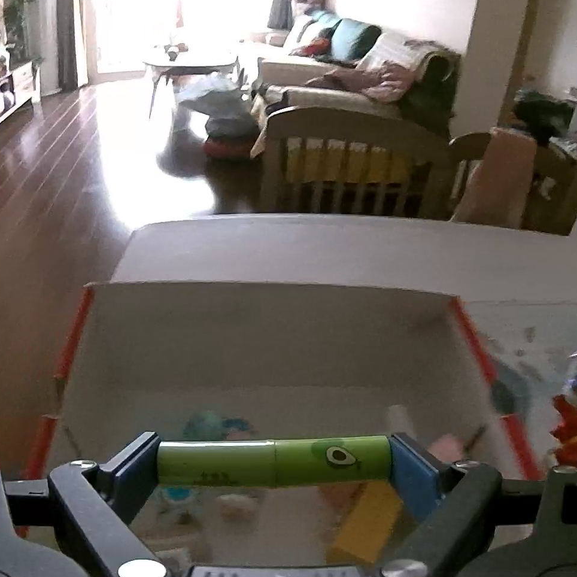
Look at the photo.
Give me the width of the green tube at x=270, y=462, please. It measures about 16 millimetres.
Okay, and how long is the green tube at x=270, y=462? Around 79 millimetres, longest side.
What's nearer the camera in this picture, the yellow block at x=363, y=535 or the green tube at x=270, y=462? It's the green tube.
